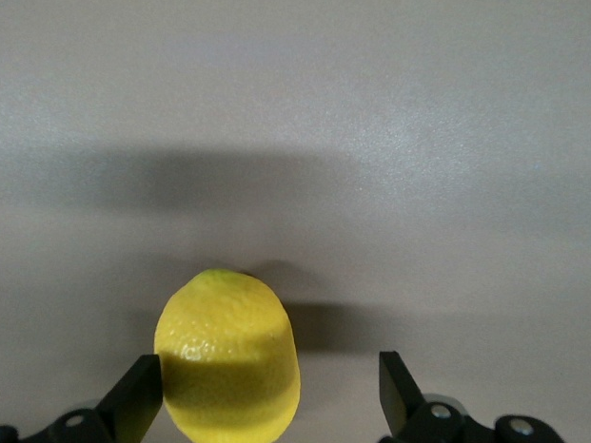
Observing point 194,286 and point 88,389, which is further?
point 88,389

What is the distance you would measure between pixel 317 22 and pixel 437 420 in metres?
0.170

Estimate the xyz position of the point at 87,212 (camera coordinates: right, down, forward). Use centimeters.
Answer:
(-10.9, -0.5, 19.2)

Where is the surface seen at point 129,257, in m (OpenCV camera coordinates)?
(-0.088, 0.019, 0.195)

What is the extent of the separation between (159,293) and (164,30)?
13.3 cm

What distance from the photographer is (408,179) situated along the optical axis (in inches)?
7.31

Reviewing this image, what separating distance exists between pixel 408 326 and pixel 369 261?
1.67 inches

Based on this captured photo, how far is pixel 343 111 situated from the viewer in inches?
7.13

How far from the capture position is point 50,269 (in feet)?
0.647

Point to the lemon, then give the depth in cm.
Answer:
(228, 361), 14.5 cm

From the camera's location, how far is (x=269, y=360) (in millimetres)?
151

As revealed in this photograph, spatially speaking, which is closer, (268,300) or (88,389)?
(268,300)

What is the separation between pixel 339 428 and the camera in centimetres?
20.9

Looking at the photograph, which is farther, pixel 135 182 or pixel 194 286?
pixel 135 182

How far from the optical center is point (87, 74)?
0.181 metres

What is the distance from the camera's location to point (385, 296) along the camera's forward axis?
7.71 inches

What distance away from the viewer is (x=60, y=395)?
20.9 centimetres

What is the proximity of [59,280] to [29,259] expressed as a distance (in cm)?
2.0
